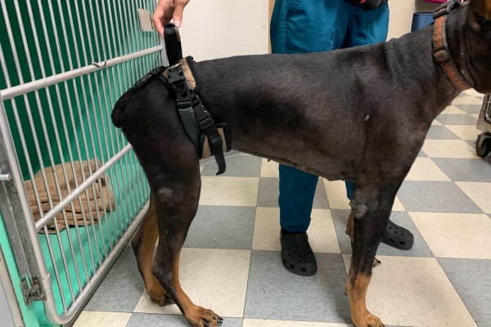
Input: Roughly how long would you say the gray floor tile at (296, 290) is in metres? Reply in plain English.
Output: Estimated 0.30 m.
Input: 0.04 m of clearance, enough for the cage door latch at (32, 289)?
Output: no
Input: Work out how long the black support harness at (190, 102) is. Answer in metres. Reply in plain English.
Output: 0.37 m end to end.
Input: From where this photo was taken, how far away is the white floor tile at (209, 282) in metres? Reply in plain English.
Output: Its depth is about 1.63 m.
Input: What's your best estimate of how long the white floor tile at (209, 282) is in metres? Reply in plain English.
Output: Estimated 0.37 m.
